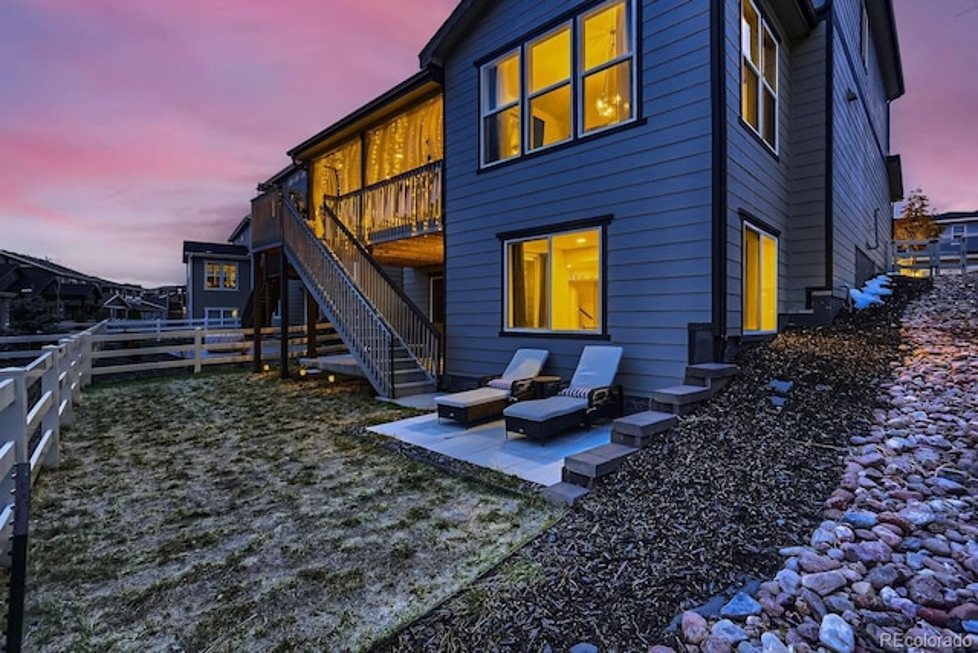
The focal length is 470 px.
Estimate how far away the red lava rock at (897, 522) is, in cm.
262.8
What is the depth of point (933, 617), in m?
1.957
